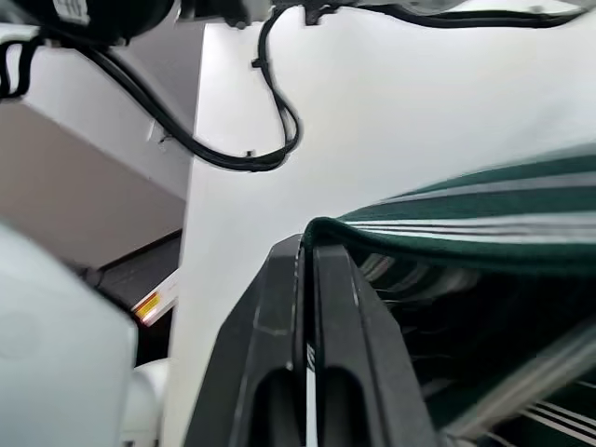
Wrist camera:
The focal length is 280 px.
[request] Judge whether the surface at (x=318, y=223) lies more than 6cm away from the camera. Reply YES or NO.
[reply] YES
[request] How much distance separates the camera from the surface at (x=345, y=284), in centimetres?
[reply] approximately 7cm
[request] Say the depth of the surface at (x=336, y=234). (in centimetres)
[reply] approximately 9cm
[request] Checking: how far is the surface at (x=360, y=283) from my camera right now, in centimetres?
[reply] approximately 7cm
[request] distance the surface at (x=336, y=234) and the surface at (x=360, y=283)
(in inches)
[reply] approximately 1in
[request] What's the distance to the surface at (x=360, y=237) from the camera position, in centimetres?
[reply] approximately 9cm
